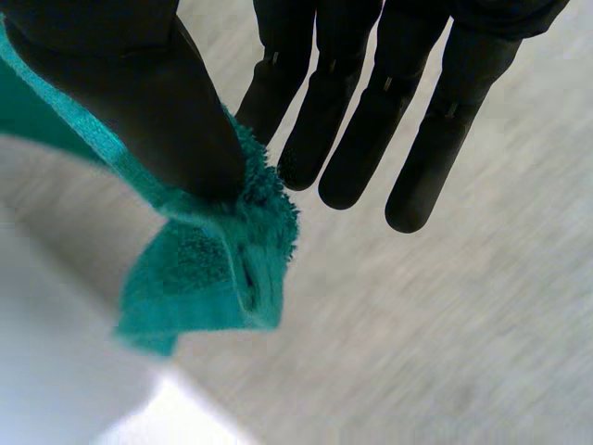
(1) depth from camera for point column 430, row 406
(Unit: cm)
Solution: 55.6 cm from the camera.
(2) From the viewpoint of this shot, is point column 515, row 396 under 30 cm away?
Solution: No.
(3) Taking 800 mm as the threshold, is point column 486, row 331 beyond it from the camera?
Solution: No.
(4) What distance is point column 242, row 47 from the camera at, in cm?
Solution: That's 46.2 cm.
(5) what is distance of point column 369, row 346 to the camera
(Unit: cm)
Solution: About 53.6 cm.
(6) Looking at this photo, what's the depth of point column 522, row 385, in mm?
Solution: Estimated at 548 mm.
